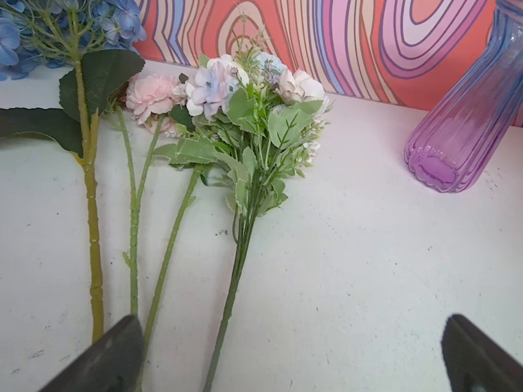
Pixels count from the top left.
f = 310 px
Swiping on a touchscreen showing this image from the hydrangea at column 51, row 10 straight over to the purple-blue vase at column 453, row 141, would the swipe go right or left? Right
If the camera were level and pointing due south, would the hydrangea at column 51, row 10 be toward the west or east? East
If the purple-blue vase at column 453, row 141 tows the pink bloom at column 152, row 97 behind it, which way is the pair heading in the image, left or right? Right
